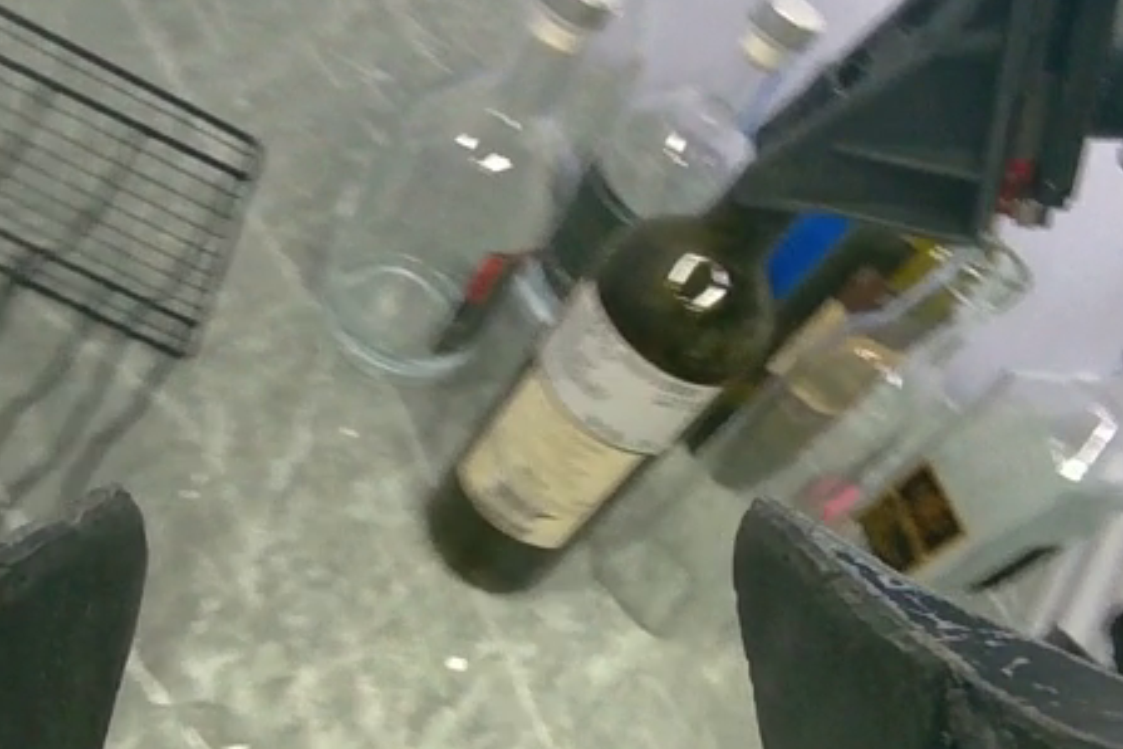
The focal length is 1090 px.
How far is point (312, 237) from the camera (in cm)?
63.5
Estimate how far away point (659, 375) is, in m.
0.416
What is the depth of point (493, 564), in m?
0.525
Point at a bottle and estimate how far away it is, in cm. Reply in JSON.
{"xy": [455, 197], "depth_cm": 50.2}
